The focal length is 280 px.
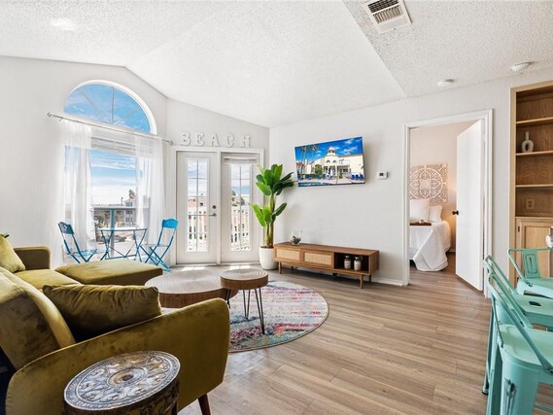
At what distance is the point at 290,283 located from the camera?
13.2 ft

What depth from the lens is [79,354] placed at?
1.04m

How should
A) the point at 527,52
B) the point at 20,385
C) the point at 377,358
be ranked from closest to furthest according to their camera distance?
the point at 20,385, the point at 377,358, the point at 527,52

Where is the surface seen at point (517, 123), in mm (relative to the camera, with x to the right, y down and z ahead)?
(2672, -926, 2978)

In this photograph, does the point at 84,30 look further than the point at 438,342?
Yes

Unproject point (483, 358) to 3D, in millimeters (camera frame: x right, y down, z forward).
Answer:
(1531, 1112, 1996)

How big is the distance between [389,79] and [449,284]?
2.89 meters

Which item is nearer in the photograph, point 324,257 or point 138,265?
point 138,265

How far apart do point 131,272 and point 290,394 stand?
1.98 m

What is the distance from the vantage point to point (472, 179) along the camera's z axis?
370 centimetres

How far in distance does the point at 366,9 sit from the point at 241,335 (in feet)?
9.39

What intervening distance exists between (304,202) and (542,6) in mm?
3463

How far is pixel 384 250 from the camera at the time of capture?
12.9 ft

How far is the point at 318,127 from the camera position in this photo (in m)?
4.62

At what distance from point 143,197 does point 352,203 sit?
133 inches

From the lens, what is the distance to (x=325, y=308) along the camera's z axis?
303 cm

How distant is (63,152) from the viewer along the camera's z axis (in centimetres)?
376

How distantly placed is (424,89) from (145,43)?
3528mm

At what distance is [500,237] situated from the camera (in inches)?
122

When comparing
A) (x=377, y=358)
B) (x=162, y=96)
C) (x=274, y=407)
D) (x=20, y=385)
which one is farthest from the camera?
(x=162, y=96)

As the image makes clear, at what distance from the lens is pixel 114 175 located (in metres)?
4.53

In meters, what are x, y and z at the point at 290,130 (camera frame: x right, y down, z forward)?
(0.25, -1.37, 4.98)
